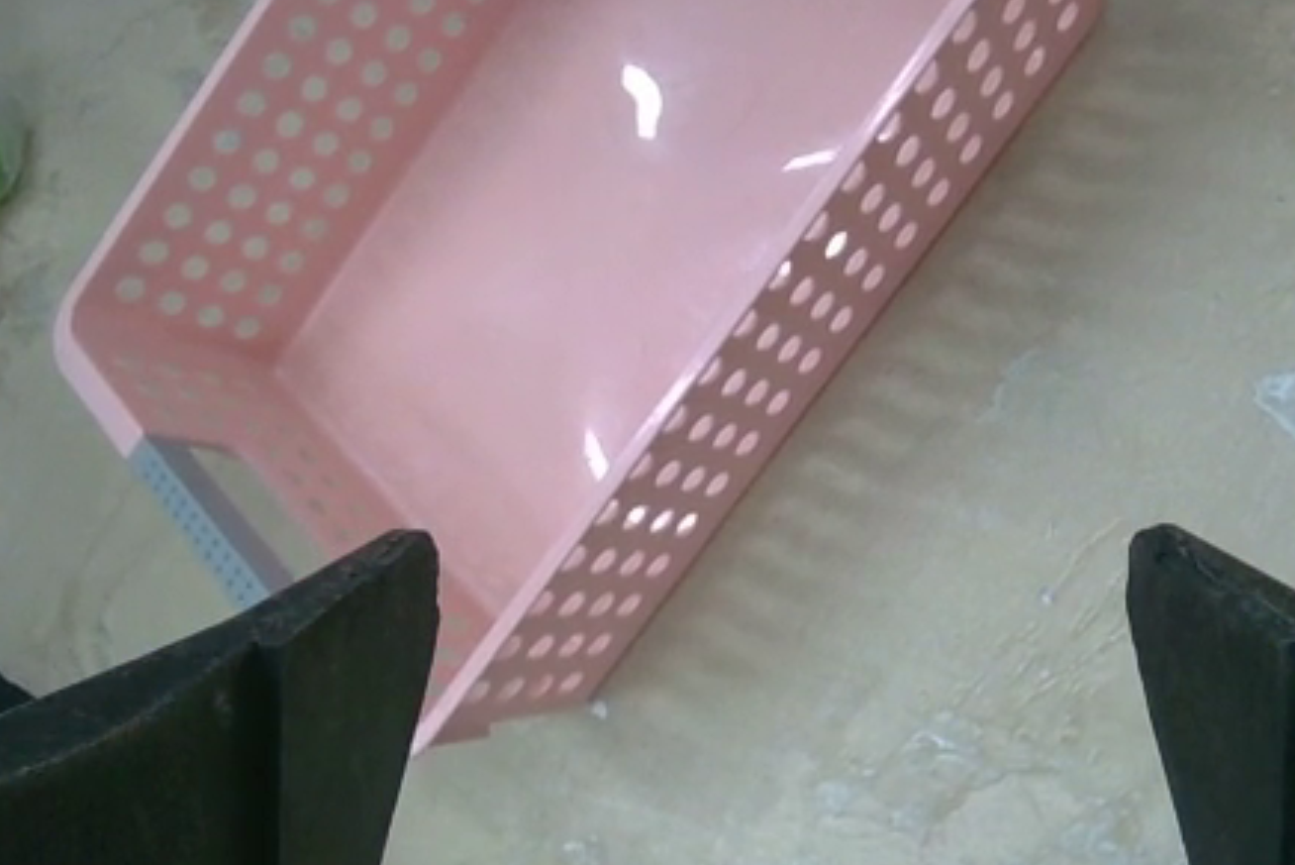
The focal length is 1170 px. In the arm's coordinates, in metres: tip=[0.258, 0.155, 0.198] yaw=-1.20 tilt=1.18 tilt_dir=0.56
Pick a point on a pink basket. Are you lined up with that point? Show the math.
Pink basket: pixel (660, 25)
Spot straight below the gripper: (1071, 634)
Error right in the image ≈ -0.126 m
Error up in the image ≈ 0.212 m
Image right, in the arm's axes = (cos(yaw), sin(yaw)) = (cos(-1.20), sin(-1.20)) = (0.362, -0.932)
Image up, in the arm's axes = (-sin(yaw), cos(yaw)) = (0.932, 0.362)
Move = error right * image right + error up * image up = -0.126 * (0.362, -0.932) + 0.212 * (0.932, 0.362) = (0.152, 0.194) m
Goal = tip + move = (0.258, 0.155) + (0.152, 0.194) = (0.410, 0.349) m
Length of the move = sqrt(0.152^2 + 0.194^2) = 0.246 m
Lined up (within 0.02 m)? 0.246 >= 0.02, so no
